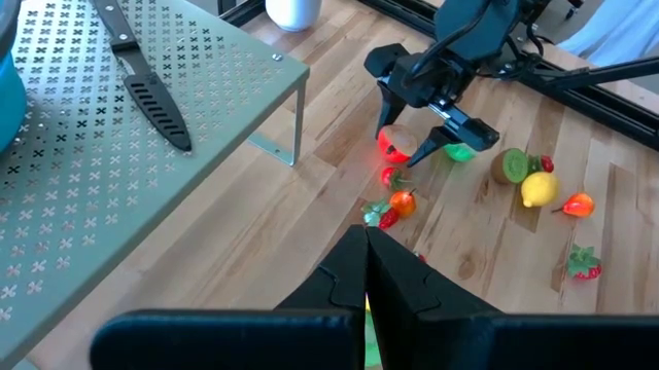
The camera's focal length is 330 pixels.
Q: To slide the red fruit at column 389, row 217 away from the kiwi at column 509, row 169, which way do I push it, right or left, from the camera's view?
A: left
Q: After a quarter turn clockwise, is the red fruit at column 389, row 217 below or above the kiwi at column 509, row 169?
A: above
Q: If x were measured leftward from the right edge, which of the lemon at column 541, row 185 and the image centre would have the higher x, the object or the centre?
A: the centre
